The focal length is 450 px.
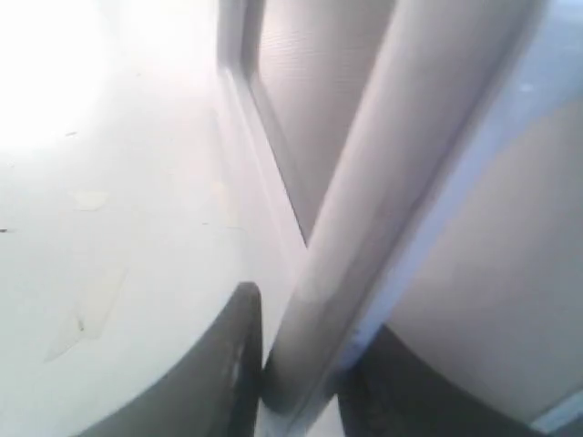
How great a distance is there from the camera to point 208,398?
2.71 inches

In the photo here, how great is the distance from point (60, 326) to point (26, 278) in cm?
3.7

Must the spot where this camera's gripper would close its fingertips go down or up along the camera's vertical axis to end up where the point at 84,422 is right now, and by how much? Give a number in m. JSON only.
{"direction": "down", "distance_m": 0.067}

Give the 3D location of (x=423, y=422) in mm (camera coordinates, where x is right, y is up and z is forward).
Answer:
(18, -30, 61)

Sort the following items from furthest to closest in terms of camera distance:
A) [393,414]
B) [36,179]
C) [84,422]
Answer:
1. [36,179]
2. [84,422]
3. [393,414]

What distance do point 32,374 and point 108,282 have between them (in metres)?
0.060

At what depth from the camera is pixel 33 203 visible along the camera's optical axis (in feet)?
0.942

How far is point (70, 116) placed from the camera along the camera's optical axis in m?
0.360

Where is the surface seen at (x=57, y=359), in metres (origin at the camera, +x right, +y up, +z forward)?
(-0.114, -0.078, 0.222)

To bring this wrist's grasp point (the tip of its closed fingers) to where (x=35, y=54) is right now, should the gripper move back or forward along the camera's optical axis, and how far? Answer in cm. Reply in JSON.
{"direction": "forward", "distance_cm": 29.1}

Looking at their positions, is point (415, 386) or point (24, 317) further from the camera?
point (24, 317)

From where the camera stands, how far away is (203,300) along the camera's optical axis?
26.7 centimetres

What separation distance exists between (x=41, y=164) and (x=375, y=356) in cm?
30.3

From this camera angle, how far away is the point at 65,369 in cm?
22.0

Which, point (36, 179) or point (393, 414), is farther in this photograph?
point (36, 179)

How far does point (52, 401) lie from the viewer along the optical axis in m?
0.209

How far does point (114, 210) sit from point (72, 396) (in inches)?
4.85

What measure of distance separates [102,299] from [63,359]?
0.038m

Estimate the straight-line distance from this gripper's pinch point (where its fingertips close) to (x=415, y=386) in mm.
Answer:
52

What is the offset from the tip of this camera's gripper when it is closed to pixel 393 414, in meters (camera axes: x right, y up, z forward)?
(0.013, 0.003, -0.055)

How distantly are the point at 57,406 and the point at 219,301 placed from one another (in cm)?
9.5

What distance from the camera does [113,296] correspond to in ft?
0.834

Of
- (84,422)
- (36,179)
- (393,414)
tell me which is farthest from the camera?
(36,179)

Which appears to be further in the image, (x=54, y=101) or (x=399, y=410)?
(x=54, y=101)

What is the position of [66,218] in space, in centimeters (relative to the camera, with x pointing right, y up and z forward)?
(-14.1, -1.1, 28.5)

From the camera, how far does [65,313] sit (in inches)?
9.45

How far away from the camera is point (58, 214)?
0.286m
